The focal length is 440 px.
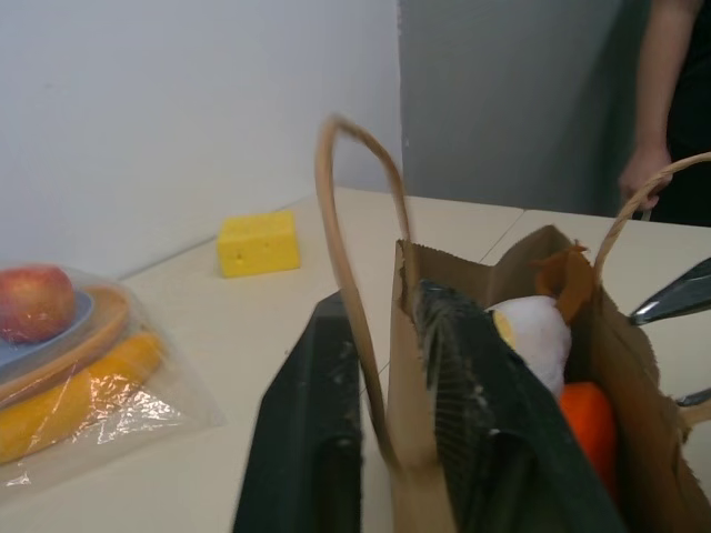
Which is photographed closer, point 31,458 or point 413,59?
point 31,458

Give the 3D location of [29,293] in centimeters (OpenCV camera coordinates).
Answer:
(-26.9, 2.2, 35.8)

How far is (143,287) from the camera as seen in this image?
1.802 feet

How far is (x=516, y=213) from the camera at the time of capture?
67.2 cm

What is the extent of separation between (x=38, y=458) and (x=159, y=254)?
1.185ft

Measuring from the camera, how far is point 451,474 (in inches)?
2.79

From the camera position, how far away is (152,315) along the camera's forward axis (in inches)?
18.82

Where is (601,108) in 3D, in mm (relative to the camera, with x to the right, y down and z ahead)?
(502, -324, 882)

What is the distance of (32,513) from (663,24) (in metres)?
1.107

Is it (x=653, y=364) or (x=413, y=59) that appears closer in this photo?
(x=653, y=364)

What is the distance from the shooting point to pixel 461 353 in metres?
0.069

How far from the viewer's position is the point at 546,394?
2.61 inches

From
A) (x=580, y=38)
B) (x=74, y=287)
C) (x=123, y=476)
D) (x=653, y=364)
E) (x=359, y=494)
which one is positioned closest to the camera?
(x=359, y=494)

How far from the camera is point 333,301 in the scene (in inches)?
3.40

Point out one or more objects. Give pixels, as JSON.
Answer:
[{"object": "orange carrot", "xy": [589, 423]}, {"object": "yellow yolk", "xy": [504, 328]}]

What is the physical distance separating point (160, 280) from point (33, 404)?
27.9 cm

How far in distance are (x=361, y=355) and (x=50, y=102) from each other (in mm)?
566

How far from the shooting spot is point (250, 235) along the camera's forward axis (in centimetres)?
53.1
